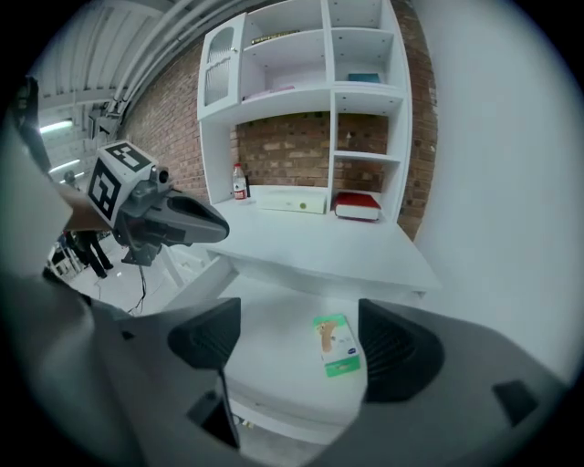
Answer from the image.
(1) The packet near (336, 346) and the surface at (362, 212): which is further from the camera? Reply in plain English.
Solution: The farther one is the surface at (362, 212).
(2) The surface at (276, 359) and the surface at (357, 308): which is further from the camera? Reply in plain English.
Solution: The farther one is the surface at (357, 308).
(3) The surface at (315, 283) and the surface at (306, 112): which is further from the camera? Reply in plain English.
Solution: The farther one is the surface at (306, 112).
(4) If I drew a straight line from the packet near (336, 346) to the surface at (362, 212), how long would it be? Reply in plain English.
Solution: Looks like 43.7 centimeters.
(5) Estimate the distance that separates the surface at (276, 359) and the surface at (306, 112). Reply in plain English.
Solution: Best guess: 106.0 centimeters.
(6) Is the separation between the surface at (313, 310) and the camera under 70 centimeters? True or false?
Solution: true
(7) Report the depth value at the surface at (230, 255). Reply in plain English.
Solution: 34.5 centimeters from the camera.
